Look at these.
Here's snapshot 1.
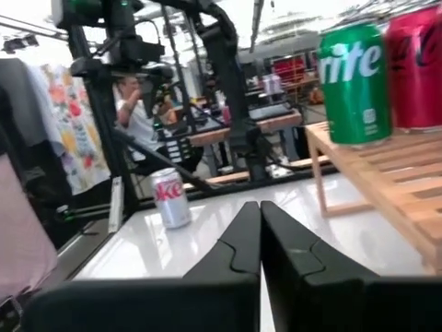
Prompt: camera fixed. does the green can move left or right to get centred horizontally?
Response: Left

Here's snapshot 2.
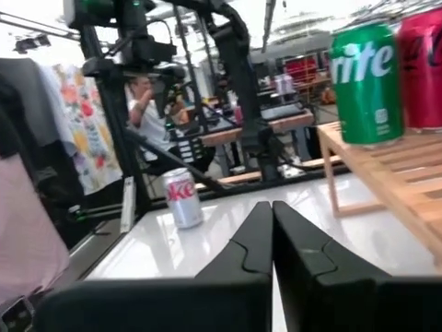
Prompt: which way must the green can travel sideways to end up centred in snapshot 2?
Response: Left

